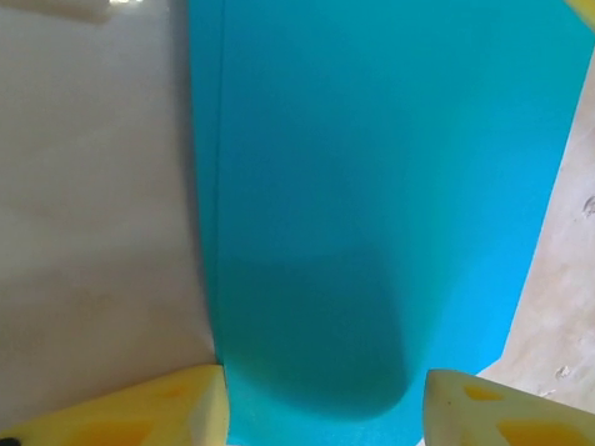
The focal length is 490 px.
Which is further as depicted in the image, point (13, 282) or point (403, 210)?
point (403, 210)

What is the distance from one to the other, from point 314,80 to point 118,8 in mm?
30

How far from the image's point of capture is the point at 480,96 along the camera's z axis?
98 millimetres

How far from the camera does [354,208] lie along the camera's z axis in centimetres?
9.3

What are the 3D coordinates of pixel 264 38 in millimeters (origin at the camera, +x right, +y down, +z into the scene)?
(-5, -27, 72)

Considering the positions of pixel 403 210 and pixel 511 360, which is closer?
pixel 403 210

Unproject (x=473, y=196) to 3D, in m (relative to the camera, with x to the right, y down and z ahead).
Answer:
(0.040, -0.006, 0.109)

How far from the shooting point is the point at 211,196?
7.8 cm

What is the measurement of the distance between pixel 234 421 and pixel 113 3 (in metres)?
0.079

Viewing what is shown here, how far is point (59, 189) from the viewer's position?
0.067 meters

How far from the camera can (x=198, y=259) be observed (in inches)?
3.23

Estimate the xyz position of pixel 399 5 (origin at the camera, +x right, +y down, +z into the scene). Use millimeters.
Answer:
(17, -36, 80)

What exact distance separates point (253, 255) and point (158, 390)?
0.027m

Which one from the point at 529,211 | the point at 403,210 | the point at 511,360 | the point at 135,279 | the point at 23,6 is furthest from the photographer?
the point at 511,360

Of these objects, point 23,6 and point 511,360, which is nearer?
point 23,6

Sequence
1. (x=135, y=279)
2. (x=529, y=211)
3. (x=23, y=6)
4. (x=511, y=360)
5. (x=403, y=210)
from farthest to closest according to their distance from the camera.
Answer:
(x=511, y=360), (x=529, y=211), (x=403, y=210), (x=135, y=279), (x=23, y=6)

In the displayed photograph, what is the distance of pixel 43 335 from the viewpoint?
0.075 meters

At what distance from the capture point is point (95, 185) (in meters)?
0.069

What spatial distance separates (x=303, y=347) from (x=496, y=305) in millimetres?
62

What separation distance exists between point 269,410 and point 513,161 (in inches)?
3.07

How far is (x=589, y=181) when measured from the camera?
13.3 cm

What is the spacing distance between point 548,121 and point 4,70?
0.108 metres

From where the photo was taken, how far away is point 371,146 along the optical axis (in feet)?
0.293
